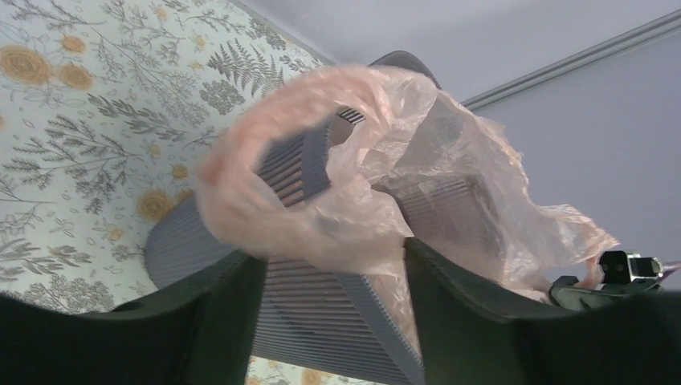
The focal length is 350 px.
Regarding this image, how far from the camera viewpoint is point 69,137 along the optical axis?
350 mm

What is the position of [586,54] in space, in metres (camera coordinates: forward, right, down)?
(0.817, 0.585, -0.339)

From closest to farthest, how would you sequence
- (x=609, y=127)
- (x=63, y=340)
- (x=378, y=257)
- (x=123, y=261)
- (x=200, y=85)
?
(x=63, y=340) → (x=378, y=257) → (x=123, y=261) → (x=200, y=85) → (x=609, y=127)

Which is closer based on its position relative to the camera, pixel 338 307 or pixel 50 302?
pixel 338 307

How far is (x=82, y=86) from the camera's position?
370 mm

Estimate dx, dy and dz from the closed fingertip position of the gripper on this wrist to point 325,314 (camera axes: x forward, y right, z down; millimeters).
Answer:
(76, -9, 59)

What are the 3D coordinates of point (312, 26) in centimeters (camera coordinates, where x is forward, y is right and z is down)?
(67.0, -5.8, -33.3)

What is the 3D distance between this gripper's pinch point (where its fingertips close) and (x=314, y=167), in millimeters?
35

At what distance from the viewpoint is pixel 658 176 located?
0.72 m

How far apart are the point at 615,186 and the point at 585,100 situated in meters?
0.22

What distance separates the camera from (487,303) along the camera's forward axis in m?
0.07

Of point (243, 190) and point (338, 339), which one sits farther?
point (338, 339)

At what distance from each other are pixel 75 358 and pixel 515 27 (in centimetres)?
87.4

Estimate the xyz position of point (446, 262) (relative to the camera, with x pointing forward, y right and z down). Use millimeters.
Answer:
(111, 34, 21)

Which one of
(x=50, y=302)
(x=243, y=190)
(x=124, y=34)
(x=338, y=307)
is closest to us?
(x=243, y=190)

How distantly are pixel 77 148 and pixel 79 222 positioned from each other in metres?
0.08

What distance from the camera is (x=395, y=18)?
26.32 inches

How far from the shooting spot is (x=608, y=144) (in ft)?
2.56

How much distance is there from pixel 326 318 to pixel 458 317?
0.16m

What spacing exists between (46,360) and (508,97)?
106.3 centimetres

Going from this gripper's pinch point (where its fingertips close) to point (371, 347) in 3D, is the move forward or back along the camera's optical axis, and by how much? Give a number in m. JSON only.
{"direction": "forward", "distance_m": 0.073}

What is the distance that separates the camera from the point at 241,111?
528mm

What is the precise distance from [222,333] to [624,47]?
103.9cm

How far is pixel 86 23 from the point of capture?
38.9 centimetres

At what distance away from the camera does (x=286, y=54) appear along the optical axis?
2.114ft

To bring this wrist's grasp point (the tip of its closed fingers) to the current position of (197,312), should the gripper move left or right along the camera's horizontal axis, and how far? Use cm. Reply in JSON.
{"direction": "left", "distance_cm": 3.0}

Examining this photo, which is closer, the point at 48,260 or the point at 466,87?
the point at 48,260
